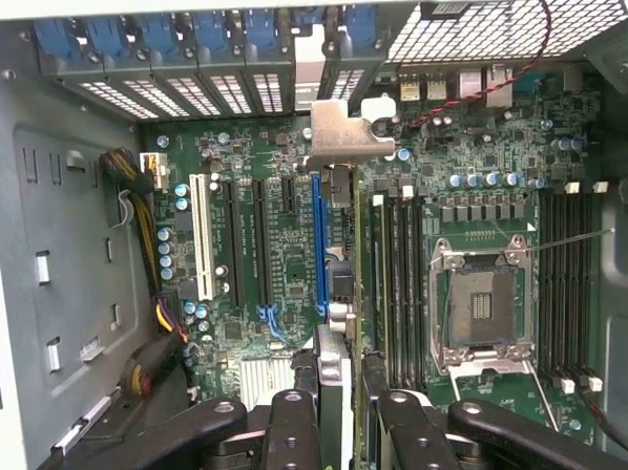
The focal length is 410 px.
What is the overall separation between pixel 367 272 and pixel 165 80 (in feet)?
0.59

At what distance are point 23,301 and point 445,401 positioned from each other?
27.4 cm

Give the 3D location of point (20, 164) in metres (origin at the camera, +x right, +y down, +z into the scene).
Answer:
(-0.116, -0.028, 0.161)

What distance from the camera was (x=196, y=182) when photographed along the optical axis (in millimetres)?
275

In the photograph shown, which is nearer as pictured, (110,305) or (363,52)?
(363,52)

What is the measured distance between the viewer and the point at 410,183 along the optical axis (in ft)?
0.94

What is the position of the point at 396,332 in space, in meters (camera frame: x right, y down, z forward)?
(0.060, 0.070, 0.298)

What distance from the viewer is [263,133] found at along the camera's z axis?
0.29 m

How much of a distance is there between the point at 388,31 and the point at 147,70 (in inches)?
4.15

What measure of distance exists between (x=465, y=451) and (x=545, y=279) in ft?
0.79

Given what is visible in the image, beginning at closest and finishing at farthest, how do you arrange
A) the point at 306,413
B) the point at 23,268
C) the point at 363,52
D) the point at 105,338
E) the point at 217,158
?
the point at 306,413 < the point at 23,268 < the point at 363,52 < the point at 105,338 < the point at 217,158

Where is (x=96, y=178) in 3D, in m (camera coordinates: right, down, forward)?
(-0.118, -0.030, 0.222)

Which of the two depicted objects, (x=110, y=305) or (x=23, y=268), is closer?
(x=23, y=268)

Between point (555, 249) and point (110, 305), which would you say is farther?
point (555, 249)

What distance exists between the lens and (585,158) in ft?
0.98

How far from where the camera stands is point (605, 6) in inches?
7.38

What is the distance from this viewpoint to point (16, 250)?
0.16 m

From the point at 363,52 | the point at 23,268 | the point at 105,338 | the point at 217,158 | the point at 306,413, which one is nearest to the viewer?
the point at 306,413

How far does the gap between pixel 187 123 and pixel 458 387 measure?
0.27m

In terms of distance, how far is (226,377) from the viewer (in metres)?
0.30

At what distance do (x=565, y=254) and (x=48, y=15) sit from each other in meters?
0.33

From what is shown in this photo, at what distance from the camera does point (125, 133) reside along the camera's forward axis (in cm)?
26.2

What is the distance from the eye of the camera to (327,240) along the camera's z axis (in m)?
0.29
